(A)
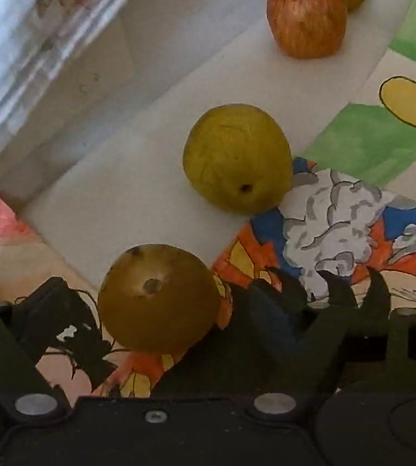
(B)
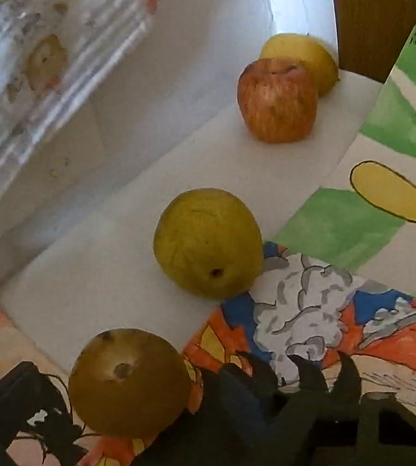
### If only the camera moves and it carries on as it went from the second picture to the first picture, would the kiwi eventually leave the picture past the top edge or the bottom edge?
the top edge

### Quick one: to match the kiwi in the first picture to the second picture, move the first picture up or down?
down

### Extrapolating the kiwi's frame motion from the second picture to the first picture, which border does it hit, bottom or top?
top

